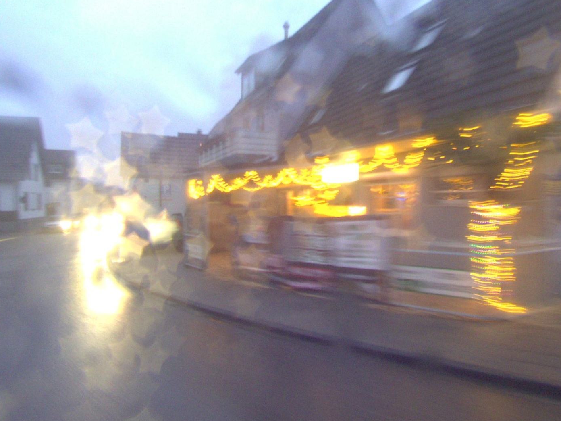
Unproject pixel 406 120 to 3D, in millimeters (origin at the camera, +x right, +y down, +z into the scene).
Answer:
(2739, -1892, 8754)

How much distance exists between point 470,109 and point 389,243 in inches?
89.3

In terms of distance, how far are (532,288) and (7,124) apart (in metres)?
43.2

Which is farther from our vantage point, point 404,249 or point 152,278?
point 152,278

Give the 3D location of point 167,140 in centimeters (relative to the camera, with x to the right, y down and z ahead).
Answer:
(-636, -381, 2262)

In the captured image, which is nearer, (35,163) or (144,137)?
(144,137)

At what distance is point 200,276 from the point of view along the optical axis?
34.5 ft

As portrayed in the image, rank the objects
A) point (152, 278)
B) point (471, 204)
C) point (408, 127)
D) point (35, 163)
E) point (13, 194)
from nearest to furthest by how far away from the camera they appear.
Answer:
point (471, 204) → point (408, 127) → point (152, 278) → point (13, 194) → point (35, 163)

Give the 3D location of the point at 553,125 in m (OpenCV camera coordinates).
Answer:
(3.37, -1.02, 4.98)

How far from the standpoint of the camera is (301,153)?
13615mm

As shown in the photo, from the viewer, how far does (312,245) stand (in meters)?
7.22

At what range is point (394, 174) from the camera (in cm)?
886

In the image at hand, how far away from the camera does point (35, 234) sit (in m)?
37.3

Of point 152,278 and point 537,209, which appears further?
point 152,278

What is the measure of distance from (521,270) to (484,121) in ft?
7.10

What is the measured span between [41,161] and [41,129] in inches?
151

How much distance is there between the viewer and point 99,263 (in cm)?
1471

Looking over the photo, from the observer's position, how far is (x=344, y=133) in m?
11.5

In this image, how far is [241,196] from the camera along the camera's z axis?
14.7m

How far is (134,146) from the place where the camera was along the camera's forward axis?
21.5 m

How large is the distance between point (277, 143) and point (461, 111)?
30.4ft

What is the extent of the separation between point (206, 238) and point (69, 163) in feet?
193

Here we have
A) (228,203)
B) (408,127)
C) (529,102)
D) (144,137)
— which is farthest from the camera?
(144,137)
